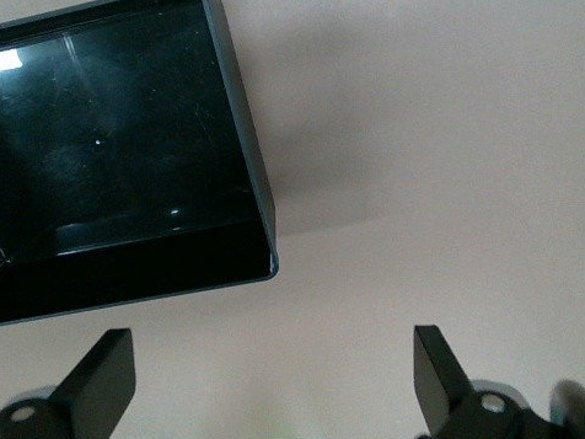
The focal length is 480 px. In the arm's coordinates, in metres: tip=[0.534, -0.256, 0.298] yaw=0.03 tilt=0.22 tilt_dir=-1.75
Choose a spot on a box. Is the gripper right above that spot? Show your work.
Box: at (242, 127)
Where the gripper would land: (304, 118)
Offset right in the picture ≈ -0.045 m
Offset up in the picture ≈ 0.015 m
Picture right, in the arm's axes = (cos(yaw), sin(yaw)) = (cos(0.03), sin(0.03)) = (1.000, 0.030)
Picture up, in the arm's axes = (-sin(yaw), cos(yaw)) = (-0.030, 1.000)
Move = offset right × picture right + offset up × picture up = -0.045 × (1.000, 0.030) + 0.015 × (-0.030, 1.000) = (-0.045, 0.014) m
Goal = tip + move = (0.534, -0.256) + (-0.045, 0.014) = (0.489, -0.242) m
Length of the move = √((-0.045)² + 0.014²) = 0.047 m
Lined up (within 0.02 m)? 0.047 ≥ 0.02, so no
